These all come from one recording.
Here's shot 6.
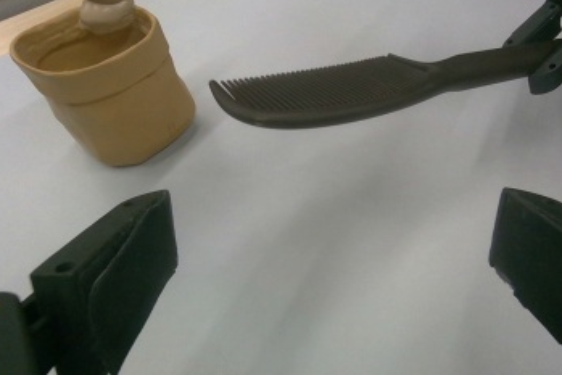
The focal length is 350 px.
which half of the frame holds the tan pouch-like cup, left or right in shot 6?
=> left
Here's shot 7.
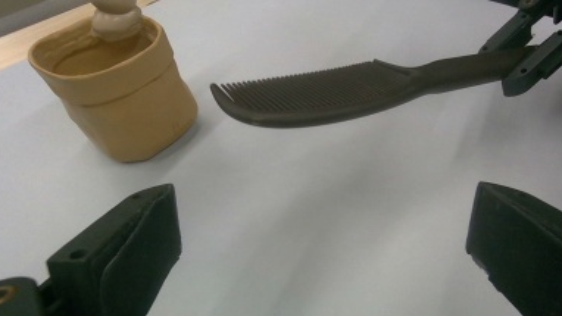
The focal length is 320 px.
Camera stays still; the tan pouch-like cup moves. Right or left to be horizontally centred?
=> right
